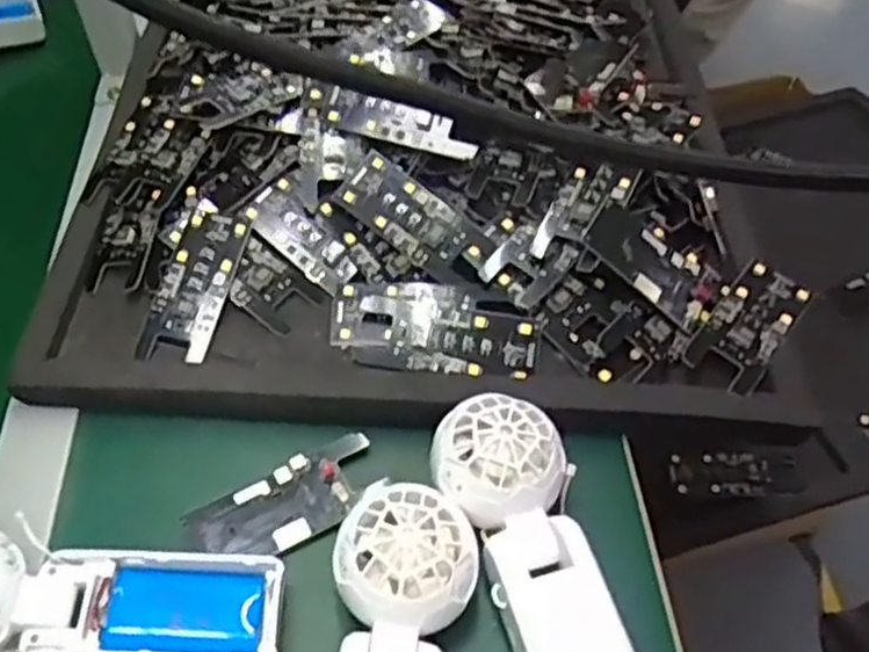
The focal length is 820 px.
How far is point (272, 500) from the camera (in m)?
0.414
